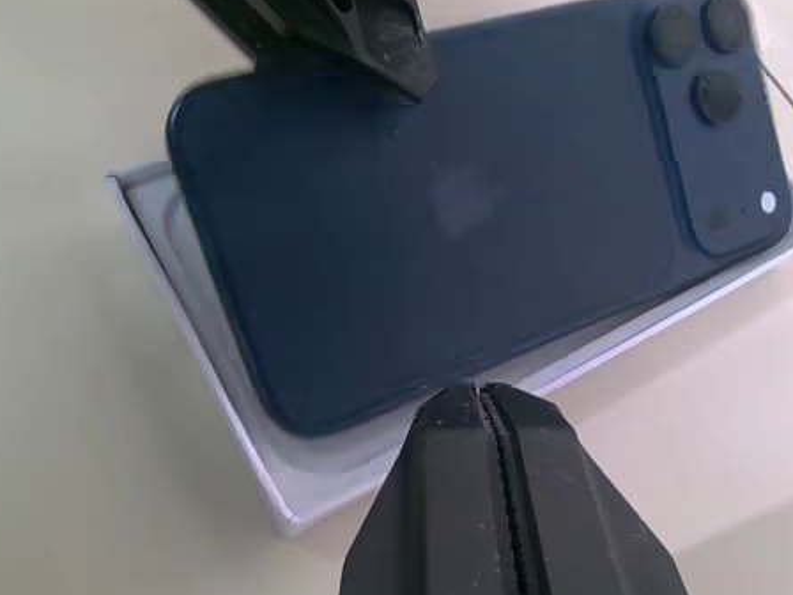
A grasp on the phone requires a jaw opening of about 7.6 cm.
The white box seen at column 310, row 475 sits 14.7 cm from the camera.
The distance from the camera to the phone is 17.7 cm.
